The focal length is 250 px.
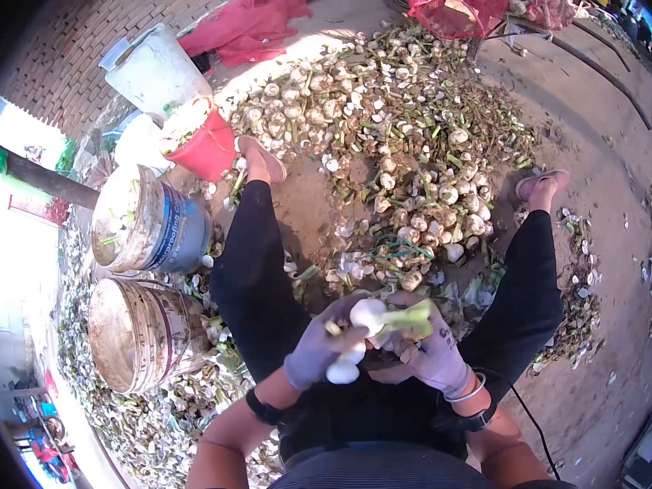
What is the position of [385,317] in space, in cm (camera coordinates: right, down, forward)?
(7.5, 9.4, 30.7)

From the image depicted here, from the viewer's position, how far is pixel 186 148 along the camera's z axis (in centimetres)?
65.4

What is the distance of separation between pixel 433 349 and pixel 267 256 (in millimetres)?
399

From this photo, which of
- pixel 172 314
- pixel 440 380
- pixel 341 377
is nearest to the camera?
pixel 440 380

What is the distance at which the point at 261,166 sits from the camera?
74.3 cm

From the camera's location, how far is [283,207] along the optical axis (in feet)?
2.66

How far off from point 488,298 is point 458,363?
463mm

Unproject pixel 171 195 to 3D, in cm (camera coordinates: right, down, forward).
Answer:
(-46.6, -14.6, 64.2)

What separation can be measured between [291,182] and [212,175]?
0.34m

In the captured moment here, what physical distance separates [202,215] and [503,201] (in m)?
1.02

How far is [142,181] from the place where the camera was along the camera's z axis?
51.4 centimetres

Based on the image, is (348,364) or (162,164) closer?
(348,364)

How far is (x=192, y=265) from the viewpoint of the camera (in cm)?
80.9

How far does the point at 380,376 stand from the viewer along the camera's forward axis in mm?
519

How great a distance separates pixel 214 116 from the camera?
0.69m

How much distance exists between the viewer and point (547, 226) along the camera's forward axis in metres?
0.51

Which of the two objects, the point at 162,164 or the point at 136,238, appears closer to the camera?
the point at 136,238

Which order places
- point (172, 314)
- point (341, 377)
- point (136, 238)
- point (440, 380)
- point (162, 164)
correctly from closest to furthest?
point (440, 380) → point (341, 377) → point (136, 238) → point (172, 314) → point (162, 164)

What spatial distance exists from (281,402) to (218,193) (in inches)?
31.39

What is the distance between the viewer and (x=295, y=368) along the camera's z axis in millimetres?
314

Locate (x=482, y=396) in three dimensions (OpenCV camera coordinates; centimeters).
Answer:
(21.9, 22.0, 26.0)

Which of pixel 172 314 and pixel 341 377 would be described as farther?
pixel 172 314

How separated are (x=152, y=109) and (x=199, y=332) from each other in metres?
0.97
